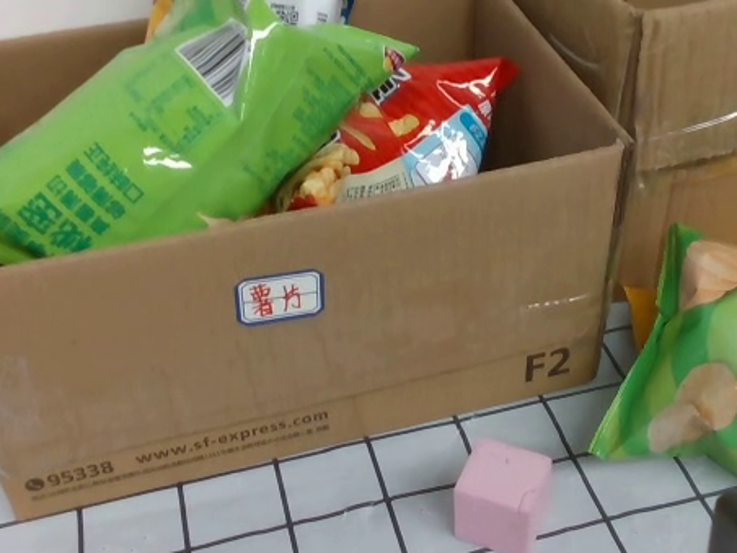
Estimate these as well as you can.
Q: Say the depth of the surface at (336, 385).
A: around 18.6 inches
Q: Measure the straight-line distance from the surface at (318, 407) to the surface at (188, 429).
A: around 2.5 inches
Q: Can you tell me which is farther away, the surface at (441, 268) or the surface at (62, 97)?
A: the surface at (62, 97)
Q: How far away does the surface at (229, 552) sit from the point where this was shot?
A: around 18.0 inches
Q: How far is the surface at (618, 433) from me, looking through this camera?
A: around 18.2 inches
